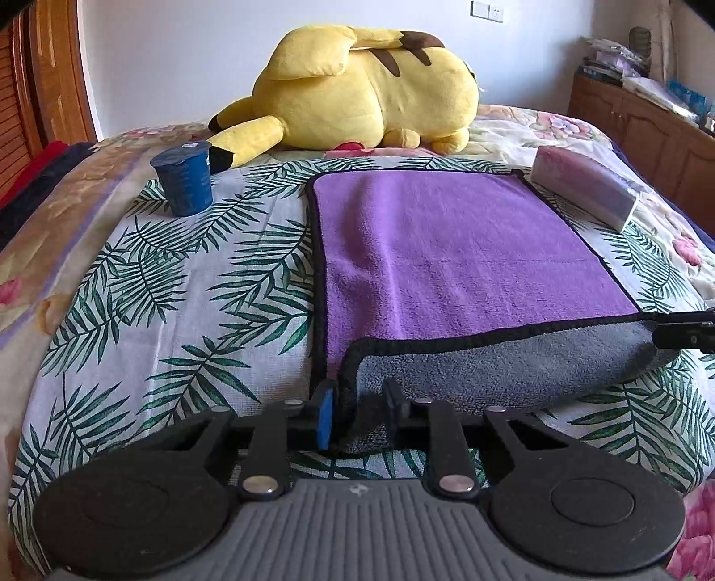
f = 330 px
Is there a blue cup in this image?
Yes
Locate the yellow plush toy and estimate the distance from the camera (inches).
(x=358, y=85), 16 inches
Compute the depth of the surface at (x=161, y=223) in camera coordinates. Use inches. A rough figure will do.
About 11 inches
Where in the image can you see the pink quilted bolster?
Not visible
